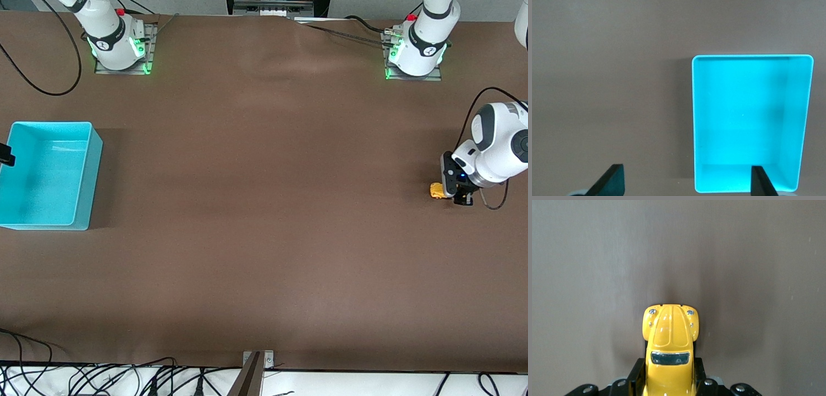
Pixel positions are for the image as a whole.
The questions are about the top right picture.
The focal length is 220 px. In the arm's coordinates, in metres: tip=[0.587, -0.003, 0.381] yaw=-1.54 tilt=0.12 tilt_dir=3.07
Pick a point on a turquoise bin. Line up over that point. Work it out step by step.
Turquoise bin: at (747, 66)
Where the gripper would land: (699, 80)
Offset right in the picture ≈ 0.117 m
Offset up in the picture ≈ 0.034 m
Picture right, in the arm's axes = (cos(yaw), sin(yaw)) = (cos(-1.54), sin(-1.54)) = (0.031, -1.000)
Picture up, in the arm's axes = (-sin(yaw), cos(yaw)) = (1.000, 0.031)
Move = offset right × picture right + offset up × picture up = 0.117 × (0.031, -1.000) + 0.034 × (1.000, 0.031) = (0.038, -0.116) m
Goal = tip + move = (0.587, -0.003) + (0.038, -0.116) = (0.625, -0.119) m
Distance to move = √(0.038² + (-0.116)²) = 0.122 m
Lined up already (within 0.02 m)? 0.122 ≥ 0.02, so no
